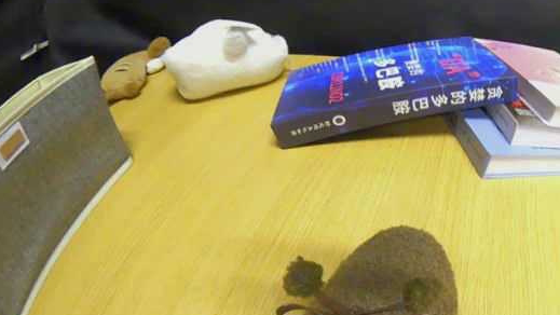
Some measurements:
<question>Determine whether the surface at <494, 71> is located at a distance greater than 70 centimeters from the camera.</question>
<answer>No</answer>
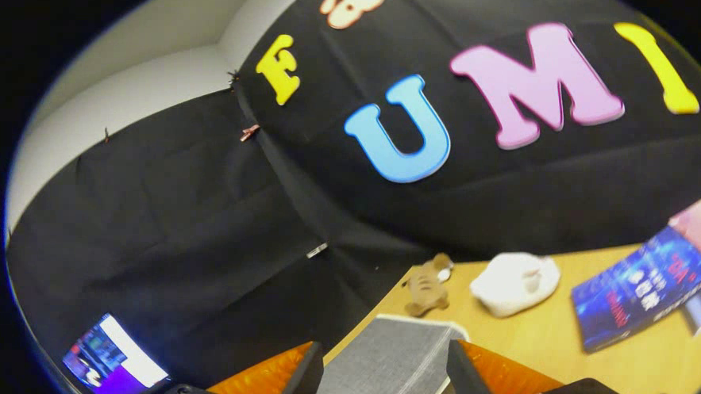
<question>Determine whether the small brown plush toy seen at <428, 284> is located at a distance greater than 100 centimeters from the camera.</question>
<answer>No</answer>
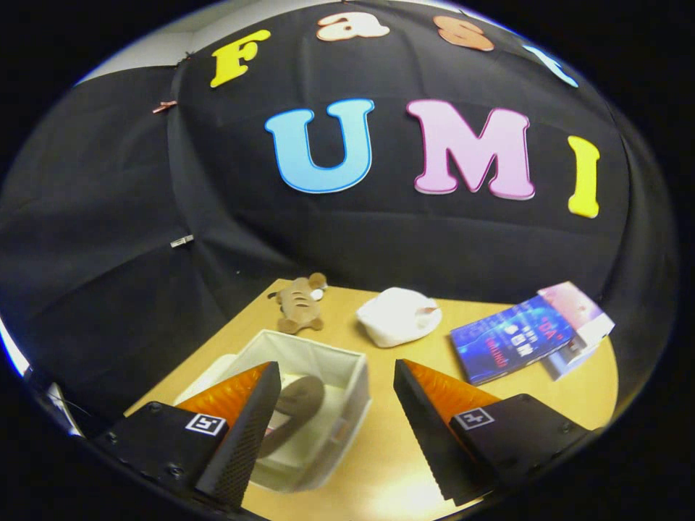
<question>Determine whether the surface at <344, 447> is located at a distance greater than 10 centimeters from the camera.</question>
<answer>Yes</answer>
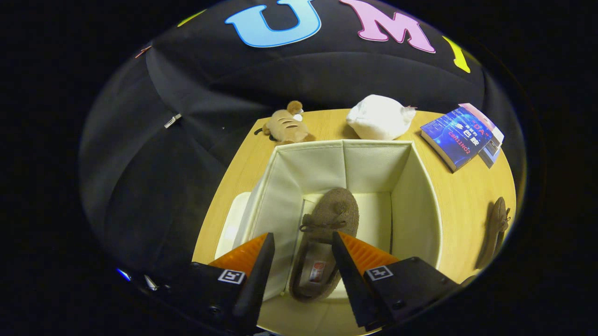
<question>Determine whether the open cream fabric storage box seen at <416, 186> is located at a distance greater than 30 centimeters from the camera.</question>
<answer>No</answer>
